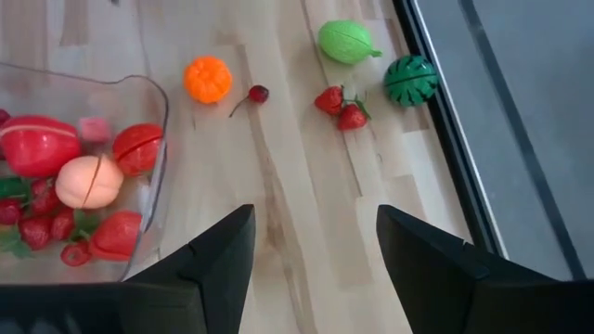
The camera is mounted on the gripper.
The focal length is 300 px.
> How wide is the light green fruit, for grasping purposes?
6 centimetres
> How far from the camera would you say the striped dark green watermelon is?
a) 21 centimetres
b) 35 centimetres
b
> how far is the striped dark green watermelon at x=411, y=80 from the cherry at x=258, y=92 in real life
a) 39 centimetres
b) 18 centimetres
b
